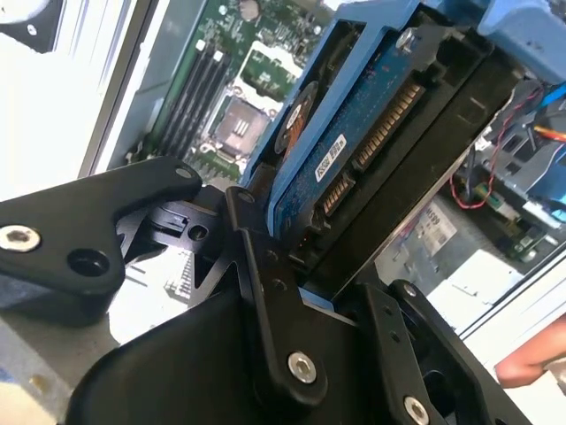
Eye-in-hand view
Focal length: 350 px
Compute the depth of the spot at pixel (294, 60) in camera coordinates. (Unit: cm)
39.1 centimeters

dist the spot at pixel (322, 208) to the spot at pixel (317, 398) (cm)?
5.6 centimeters

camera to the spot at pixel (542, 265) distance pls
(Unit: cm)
33.8 centimeters

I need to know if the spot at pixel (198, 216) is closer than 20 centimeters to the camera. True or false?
true

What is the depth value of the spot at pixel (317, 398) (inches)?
2.4 inches

